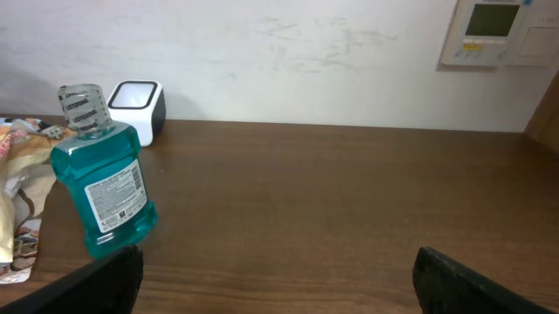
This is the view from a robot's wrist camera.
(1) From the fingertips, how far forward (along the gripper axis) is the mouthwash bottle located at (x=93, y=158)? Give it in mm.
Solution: 150
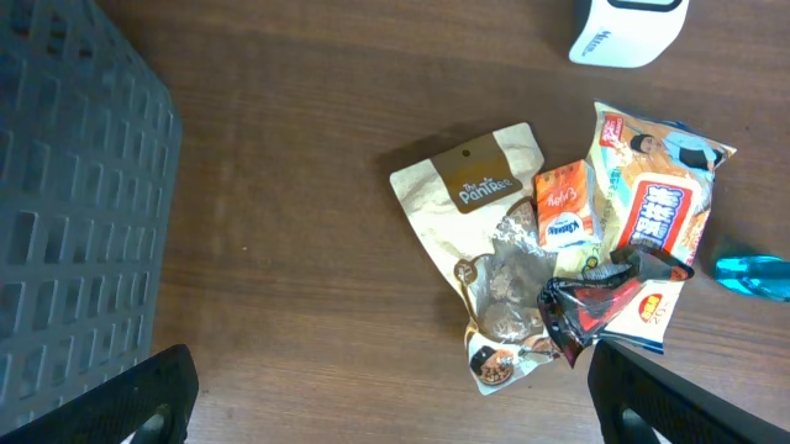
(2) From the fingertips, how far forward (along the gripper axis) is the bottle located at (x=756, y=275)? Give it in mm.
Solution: 237
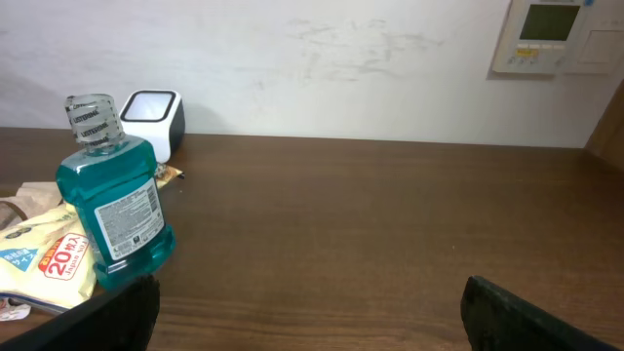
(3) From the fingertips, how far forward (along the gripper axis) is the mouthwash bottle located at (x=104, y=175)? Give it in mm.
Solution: 151
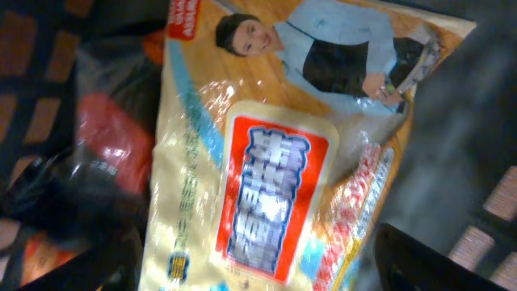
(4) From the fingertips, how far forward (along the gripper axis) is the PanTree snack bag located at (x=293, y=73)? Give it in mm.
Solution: 35
